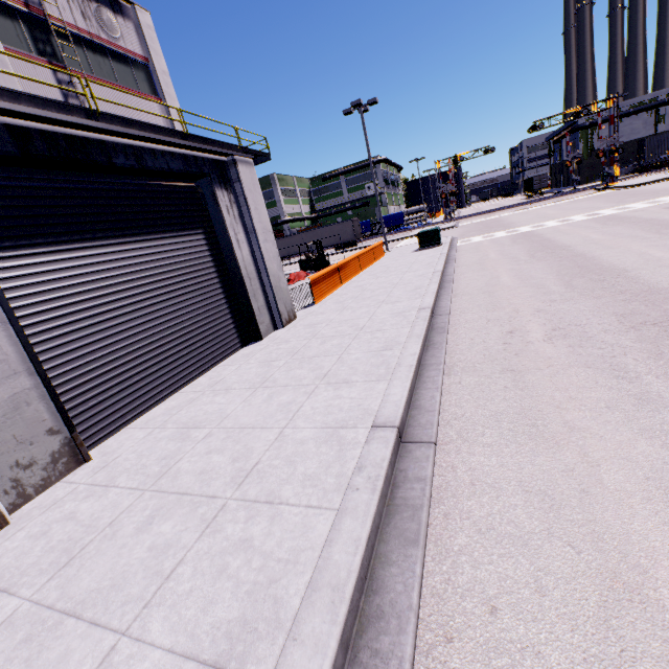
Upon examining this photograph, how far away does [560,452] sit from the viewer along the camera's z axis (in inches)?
133

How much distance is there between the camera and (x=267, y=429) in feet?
15.4

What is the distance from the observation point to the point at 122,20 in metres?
15.7

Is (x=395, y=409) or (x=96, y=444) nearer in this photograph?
(x=395, y=409)

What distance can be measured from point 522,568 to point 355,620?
4.13ft

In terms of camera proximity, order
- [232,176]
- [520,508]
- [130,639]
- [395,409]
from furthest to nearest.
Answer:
[232,176]
[395,409]
[520,508]
[130,639]

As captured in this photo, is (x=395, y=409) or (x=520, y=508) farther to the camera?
(x=395, y=409)

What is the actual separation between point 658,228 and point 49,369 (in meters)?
18.0

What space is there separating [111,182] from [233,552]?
6.66 m

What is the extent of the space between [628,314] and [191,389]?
27.7 ft

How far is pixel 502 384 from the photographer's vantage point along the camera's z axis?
482 cm

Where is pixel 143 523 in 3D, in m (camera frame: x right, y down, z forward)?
(-1.98, 1.96, 3.47)

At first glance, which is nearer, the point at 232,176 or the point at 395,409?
the point at 395,409

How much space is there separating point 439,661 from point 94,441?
5.67 m

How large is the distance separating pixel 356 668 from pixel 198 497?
2.30 m

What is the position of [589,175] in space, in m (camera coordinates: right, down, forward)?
(43.06, -26.97, 56.59)

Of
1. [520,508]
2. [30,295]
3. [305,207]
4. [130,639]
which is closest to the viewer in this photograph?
[130,639]

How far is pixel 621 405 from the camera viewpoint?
3.82 meters

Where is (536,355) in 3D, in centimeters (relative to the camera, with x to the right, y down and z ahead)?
(325, 34, 537)

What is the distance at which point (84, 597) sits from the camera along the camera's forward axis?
2787 millimetres

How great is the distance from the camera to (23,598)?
2926 millimetres

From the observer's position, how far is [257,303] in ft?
31.0

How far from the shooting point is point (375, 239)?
1933 inches
